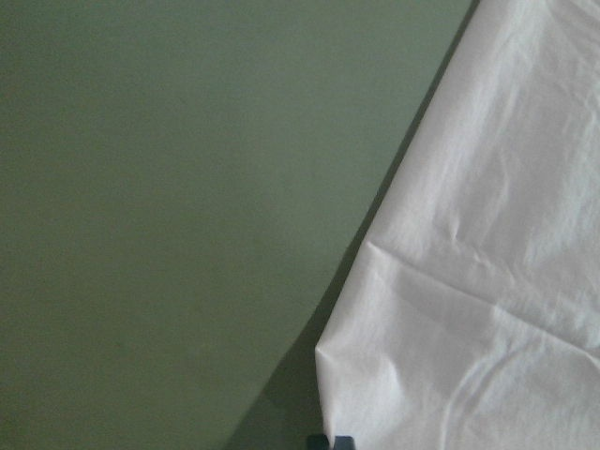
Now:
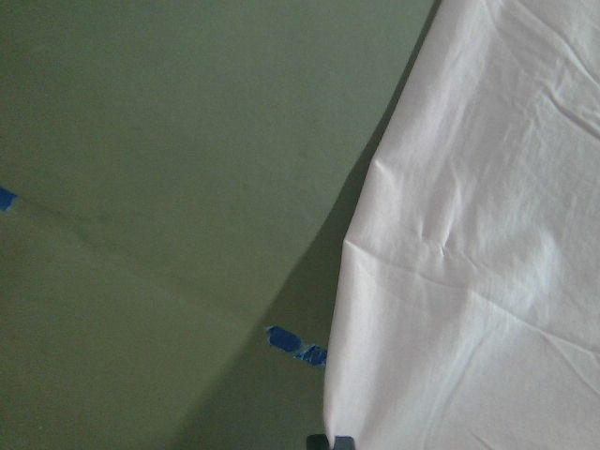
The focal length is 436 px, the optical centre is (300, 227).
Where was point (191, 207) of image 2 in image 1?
[142, 238]
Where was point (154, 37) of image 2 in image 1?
[116, 21]
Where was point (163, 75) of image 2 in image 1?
[123, 68]
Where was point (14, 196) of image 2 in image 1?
out of view
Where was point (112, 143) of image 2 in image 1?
[50, 150]
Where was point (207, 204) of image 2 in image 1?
[163, 235]
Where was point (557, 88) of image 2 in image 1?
out of view
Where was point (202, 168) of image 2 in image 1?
[160, 187]
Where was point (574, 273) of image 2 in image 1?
out of view
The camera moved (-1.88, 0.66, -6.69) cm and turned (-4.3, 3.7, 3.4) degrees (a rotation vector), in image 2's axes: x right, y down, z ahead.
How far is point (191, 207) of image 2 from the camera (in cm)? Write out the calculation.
Same point in image 1: (142, 238)
Lens distortion: small
With the camera's turn undone = (142, 238) rotated by (4.3, -3.7, -3.4) degrees = (109, 216)
Parallax in x = 109 - 191 = -82 px
Pixels from centre = 109 - 300 = -191 px
Depth = (focal length * move right - pixels from centre * move ahead) / parallax = (436 * (-1.88) - (-191) * (-6.69)) / (-82) = (-819.68 - 1277.79) / (-82) = -2097.47 / (-82) = 25.6 cm
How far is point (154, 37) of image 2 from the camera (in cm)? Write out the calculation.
Same point in image 1: (116, 21)
Lens distortion: small
With the camera's turn undone = (116, 21) rotated by (4.3, -3.7, -3.4) degrees = (60, -15)
Parallax in x = 60 - 154 = -94 px
Pixels from centre = 60 - 300 = -240 px
Depth = (focal length * move right - pixels from centre * move ahead) / parallax = (436 * (-1.88) - (-240) * (-6.69)) / (-94) = (-819.68 - 1605.6) / (-94) = -2425.28 / (-94) = 25.8 cm
